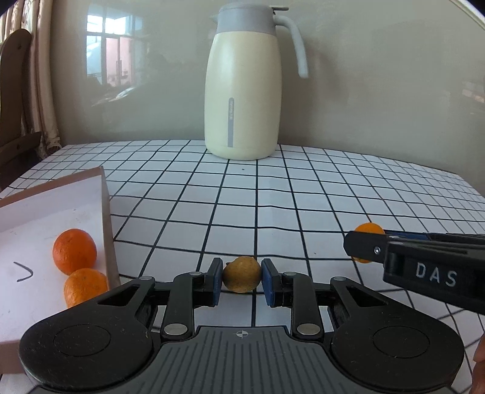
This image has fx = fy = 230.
**Question:** To focus on the cream thermos jug instead of the small brown speckled fruit at (x=241, y=274), should a photographer set the lens farther or nearer?
**Answer:** Farther.

**Question:** If a printer prints this photo starting from its bottom edge, which of the small brown speckled fruit at (x=241, y=274) or the cream thermos jug gets printed first?
**Answer:** The small brown speckled fruit.

